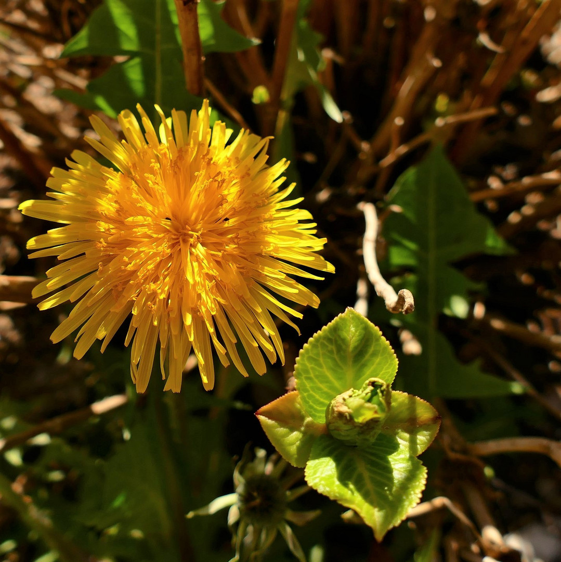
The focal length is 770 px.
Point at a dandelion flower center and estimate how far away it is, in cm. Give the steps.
Position in the image: (177, 245)
Edge pixels: (24, 202), (318, 301)
Apparent span = sqrt((318 - 24)^2 + (301 - 202)^2) = 310 px
Physical span ≈ 4.3 cm
Distance from the camera = focal length * physical span / apparent span = 770 * 4.3 / 310 = 10.7 cm
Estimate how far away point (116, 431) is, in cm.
14.6
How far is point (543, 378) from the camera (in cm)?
16.6
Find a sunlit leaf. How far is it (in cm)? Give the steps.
Position in the image: (368, 479)
Edge pixels: (310, 458), (420, 497)
Apparent span = sqrt((420 - 310)^2 + (497 - 458)^2) = 117 px
Physical span ≈ 1.5 cm
Distance from the camera = focal length * physical span / apparent span = 770 * 1.5 / 117 = 9.9 cm
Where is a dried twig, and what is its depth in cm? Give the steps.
Position in the image: (373, 268)
Edge pixels: (359, 203), (398, 311)
Apparent span = sqrt((398 - 359)^2 + (311 - 203)^2) = 115 px
Physical span ≈ 1.7 cm
Distance from the camera = focal length * physical span / apparent span = 770 * 1.7 / 115 = 11.4 cm
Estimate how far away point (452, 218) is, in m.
0.138
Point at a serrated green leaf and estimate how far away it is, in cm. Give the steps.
Position in the image: (434, 275)
Edge pixels: (429, 153), (449, 396)
Apparent span = sqrt((449 - 429)^2 + (396 - 153)^2) = 244 px
Physical span ≈ 4.4 cm
Distance from the camera = focal length * physical span / apparent span = 770 * 4.4 / 244 = 13.9 cm
